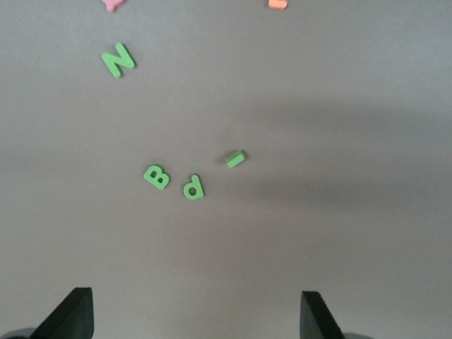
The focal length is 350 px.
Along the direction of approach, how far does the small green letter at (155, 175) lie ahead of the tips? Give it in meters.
0.308 m in the pointing direction.
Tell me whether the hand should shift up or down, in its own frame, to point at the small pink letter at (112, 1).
For pointing at the small pink letter at (112, 1), the required vertical shift in gripper coordinates is up.
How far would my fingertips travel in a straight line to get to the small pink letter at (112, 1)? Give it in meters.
Looks like 0.369 m.
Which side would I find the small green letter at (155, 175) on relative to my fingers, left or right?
Left, I think.
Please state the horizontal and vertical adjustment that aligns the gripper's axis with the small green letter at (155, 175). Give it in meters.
Move the gripper 0.075 m left and 0.034 m up.
